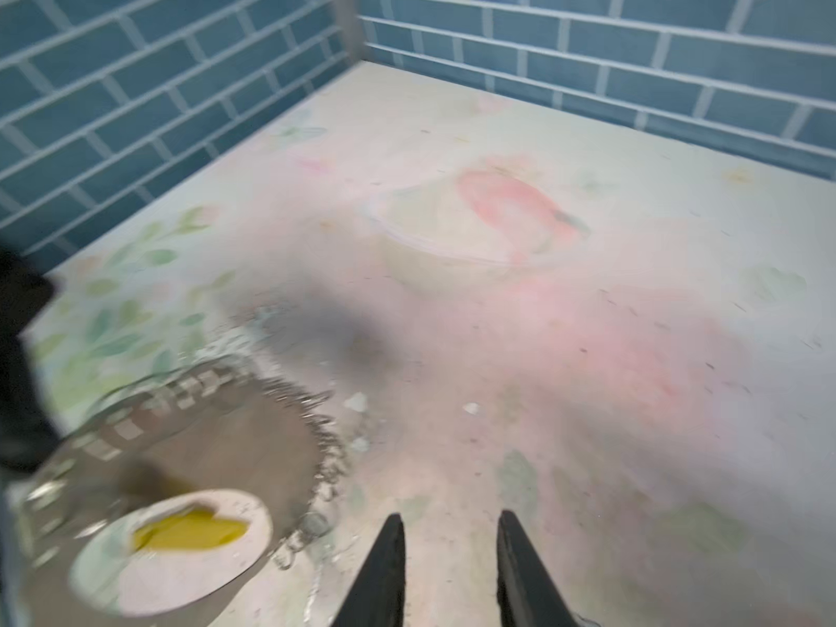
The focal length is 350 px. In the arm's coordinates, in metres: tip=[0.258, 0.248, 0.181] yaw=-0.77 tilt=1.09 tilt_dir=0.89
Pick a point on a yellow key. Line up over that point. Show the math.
Yellow key: pixel (190, 529)
Spot straight below the gripper: (484, 567)
Error right in the image ≈ -0.220 m
Error up in the image ≈ 0.025 m
Image right, in the arm's axes = (cos(yaw), sin(yaw)) = (cos(-0.77), sin(-0.77)) = (0.718, -0.696)
Image up, in the arm's axes = (-sin(yaw), cos(yaw)) = (0.696, 0.718)
Move = error right × image right + error up × image up = -0.220 × (0.718, -0.696) + 0.025 × (0.696, 0.718) = (-0.141, 0.171) m
New position = tip + move = (0.258, 0.248) + (-0.141, 0.171) = (0.117, 0.419) m
Length of the move = √((-0.141)² + 0.171²) = 0.222 m
Lined up already (within 0.02 m)? 0.222 ≥ 0.02, so no
